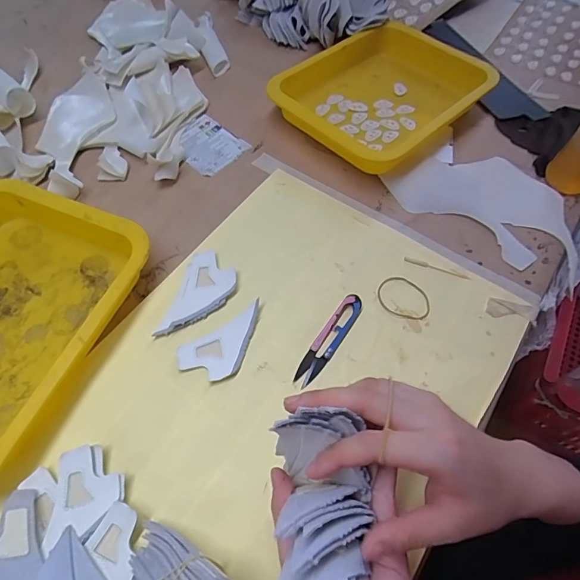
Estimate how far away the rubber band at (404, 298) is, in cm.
41.1
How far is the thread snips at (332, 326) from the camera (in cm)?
38.0
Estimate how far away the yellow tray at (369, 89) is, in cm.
52.9
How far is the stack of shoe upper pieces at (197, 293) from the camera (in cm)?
40.1
